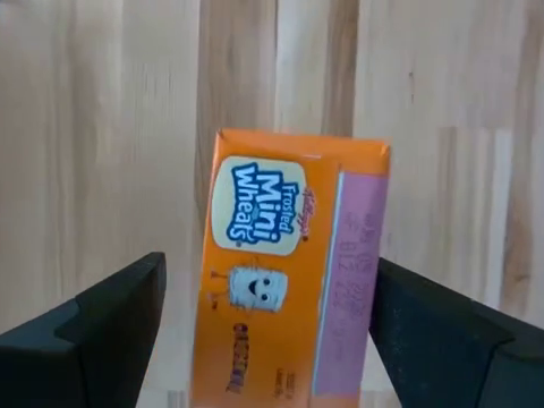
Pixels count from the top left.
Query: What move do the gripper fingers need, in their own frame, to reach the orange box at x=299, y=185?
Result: Your fingertips get to the orange box if you move the hand 0.6 cm right, 3.1 cm up and 1.4 cm back.
